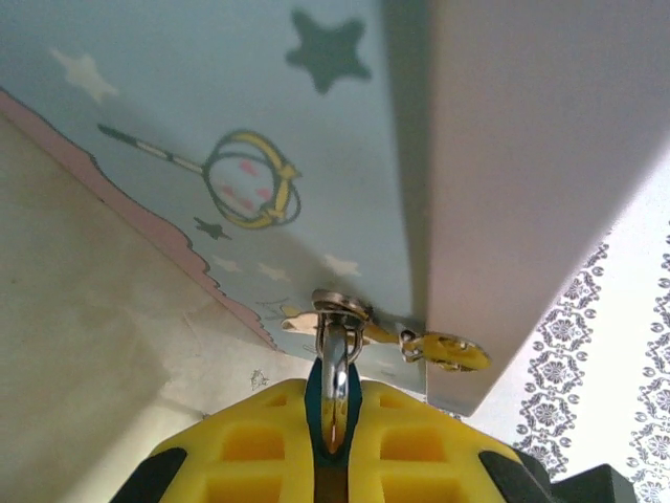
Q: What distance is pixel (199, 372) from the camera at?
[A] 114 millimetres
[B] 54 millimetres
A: A
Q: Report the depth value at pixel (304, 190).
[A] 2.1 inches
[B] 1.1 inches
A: A
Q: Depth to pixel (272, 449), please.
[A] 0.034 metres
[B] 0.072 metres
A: B
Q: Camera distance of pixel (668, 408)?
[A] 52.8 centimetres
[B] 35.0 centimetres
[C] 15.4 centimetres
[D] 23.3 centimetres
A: A
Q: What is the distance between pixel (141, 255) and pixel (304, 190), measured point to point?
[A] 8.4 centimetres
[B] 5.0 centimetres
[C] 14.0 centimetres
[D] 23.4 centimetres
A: B
